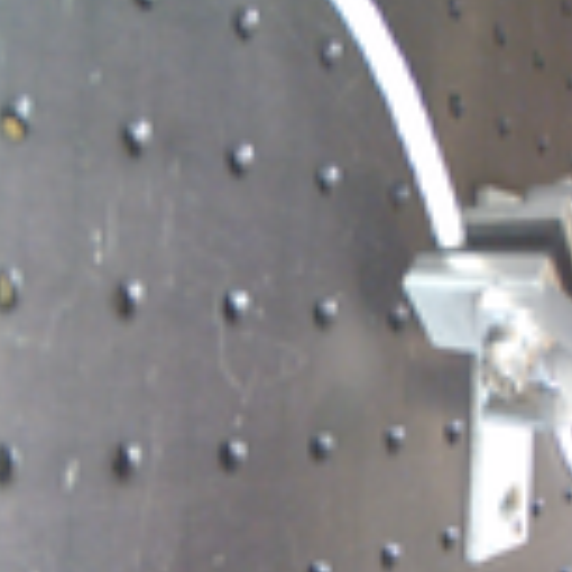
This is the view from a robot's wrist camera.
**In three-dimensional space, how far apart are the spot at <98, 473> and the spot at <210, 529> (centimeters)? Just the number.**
2.7

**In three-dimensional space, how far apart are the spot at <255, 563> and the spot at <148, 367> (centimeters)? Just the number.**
4.3

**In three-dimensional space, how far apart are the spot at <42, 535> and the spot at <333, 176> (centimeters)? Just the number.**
9.2

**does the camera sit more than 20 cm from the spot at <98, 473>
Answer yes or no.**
No.

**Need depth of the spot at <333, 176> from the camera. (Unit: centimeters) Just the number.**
14.7

